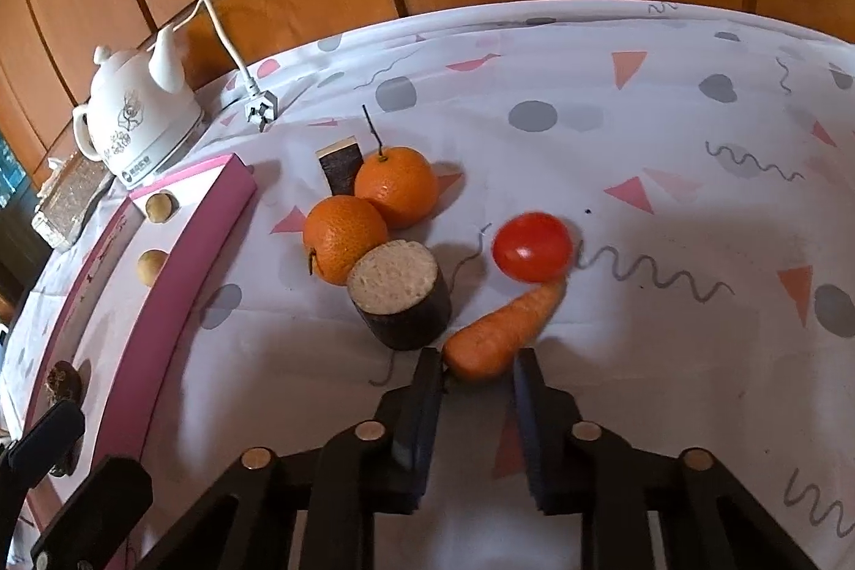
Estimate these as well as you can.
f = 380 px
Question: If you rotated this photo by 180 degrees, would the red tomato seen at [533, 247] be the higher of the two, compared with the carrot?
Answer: no

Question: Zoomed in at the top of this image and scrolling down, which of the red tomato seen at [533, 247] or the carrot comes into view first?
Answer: the red tomato

